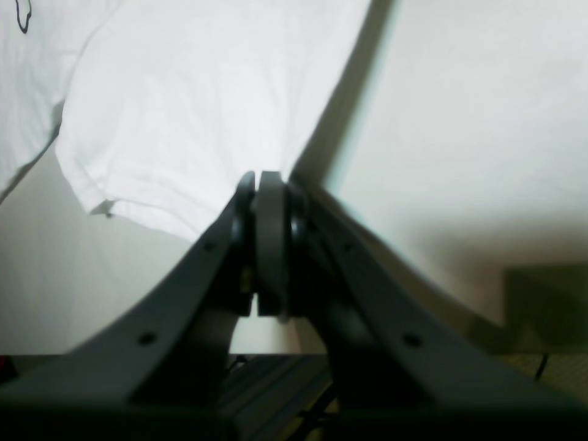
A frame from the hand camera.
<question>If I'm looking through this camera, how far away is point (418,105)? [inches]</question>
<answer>about 3.8 inches</answer>
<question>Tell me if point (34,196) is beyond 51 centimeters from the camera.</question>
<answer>no</answer>
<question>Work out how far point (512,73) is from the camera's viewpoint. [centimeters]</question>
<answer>about 8.3 centimeters</answer>
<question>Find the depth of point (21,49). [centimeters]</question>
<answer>about 22.3 centimeters</answer>
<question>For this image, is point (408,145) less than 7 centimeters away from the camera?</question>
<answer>no</answer>
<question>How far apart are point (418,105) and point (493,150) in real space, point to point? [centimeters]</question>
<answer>about 2.3 centimeters</answer>
